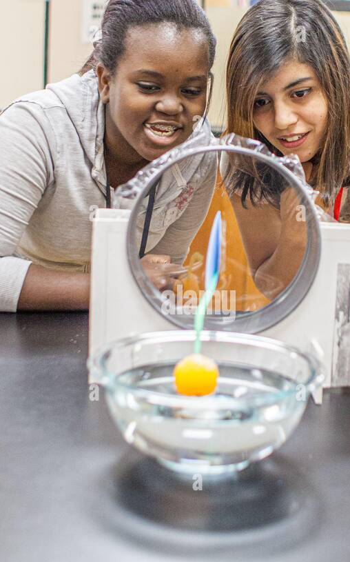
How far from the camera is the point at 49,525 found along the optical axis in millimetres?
618

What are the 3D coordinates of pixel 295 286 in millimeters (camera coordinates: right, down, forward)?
(128, 6, 918)

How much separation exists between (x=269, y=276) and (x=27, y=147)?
1.44ft

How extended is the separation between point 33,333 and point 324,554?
598mm

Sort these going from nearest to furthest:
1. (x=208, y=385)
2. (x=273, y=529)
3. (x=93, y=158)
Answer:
(x=273, y=529) < (x=208, y=385) < (x=93, y=158)

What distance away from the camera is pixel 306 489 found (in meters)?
0.68

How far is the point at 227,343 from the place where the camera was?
0.86m

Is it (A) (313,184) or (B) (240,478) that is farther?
(A) (313,184)

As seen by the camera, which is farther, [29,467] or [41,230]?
[41,230]

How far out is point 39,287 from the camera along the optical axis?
1.17m

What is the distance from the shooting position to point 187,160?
1.11 meters

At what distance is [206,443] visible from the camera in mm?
659

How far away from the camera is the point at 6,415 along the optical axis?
2.70ft

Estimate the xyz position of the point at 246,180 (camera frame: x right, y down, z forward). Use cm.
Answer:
(10, -14, 119)

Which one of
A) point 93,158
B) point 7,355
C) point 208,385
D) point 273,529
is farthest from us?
point 93,158

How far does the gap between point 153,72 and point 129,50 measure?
54mm

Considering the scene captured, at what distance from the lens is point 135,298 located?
90 cm

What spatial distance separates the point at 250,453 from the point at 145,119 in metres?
0.72

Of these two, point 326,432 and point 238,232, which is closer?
point 326,432

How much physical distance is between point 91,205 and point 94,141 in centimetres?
10

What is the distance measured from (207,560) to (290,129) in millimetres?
852

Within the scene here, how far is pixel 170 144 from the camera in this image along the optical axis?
1312 millimetres

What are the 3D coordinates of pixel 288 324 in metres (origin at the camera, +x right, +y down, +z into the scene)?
(0.12, 0.05, 0.90)
